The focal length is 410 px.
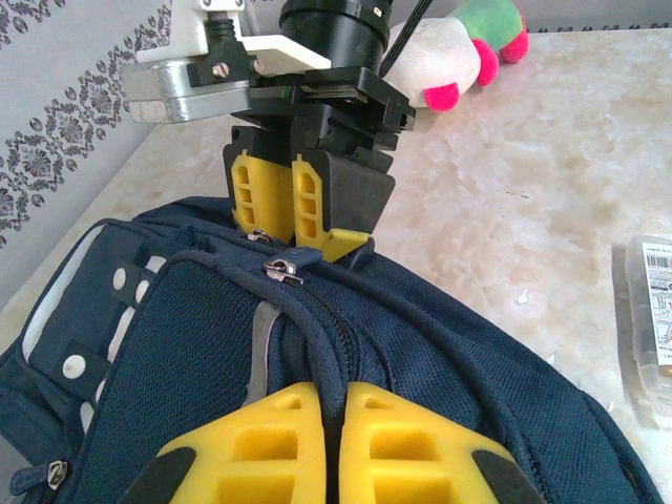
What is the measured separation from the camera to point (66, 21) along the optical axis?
1.516 ft

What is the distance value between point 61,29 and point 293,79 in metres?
0.421

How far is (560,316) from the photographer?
31.1 cm

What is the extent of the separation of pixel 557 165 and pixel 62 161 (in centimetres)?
54.1

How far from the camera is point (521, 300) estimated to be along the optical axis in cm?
32.5

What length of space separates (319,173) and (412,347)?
0.098 m

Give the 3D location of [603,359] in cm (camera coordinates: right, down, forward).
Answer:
(19.2, 7.3, 28.6)

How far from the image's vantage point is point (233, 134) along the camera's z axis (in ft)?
0.768

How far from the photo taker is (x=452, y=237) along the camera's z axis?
0.375 m

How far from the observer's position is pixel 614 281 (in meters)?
0.320

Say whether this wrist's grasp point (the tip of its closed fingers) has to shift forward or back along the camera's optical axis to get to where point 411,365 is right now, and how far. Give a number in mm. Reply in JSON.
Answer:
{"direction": "forward", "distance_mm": 22}

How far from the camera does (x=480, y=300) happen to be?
331 mm

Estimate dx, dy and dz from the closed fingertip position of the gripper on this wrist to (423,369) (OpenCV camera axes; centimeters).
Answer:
(2.6, -0.2, 2.2)

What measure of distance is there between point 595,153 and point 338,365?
0.431 metres

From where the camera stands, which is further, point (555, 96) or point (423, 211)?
point (555, 96)

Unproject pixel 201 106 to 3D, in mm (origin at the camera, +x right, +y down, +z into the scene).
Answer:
(-48, -56, 154)

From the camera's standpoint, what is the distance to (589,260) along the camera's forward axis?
335mm

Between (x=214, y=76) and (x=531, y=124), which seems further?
(x=531, y=124)

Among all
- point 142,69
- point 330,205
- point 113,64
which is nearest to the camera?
point 142,69

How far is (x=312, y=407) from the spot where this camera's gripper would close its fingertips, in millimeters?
18

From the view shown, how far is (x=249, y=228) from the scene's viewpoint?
237 millimetres

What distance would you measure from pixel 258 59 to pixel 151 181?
387 millimetres

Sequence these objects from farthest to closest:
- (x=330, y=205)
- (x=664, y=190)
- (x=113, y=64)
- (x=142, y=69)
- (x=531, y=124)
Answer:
(x=113, y=64) > (x=531, y=124) > (x=664, y=190) > (x=330, y=205) > (x=142, y=69)

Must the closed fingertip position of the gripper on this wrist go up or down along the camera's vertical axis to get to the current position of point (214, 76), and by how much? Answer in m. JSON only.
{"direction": "up", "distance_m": 0.101}

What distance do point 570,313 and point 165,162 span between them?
1.567 ft

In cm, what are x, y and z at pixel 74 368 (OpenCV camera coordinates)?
(-15.7, 6.9, 25.2)

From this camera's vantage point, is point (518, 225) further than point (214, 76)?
Yes
